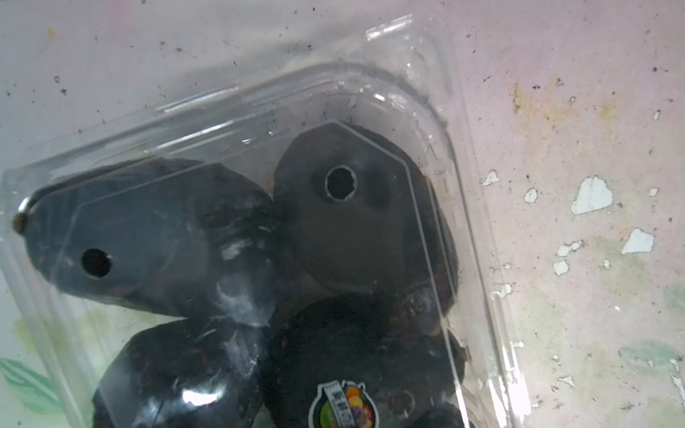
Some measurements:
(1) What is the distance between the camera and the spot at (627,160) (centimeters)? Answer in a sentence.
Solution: Measured from the camera, the spot at (627,160) is 16.0 centimeters away.
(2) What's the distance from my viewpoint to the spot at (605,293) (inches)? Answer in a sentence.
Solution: The camera sees the spot at (605,293) at a depth of 6.4 inches.
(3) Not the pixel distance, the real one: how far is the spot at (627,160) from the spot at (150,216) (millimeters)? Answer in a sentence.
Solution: The spot at (150,216) lies at a distance from the spot at (627,160) of about 216 millimeters.
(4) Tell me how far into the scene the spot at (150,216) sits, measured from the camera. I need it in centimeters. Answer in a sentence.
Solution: Relative to the camera, the spot at (150,216) sits at a depth of 10.0 centimeters.
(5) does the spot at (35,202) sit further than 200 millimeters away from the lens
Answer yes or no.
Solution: No
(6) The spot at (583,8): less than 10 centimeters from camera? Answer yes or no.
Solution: No
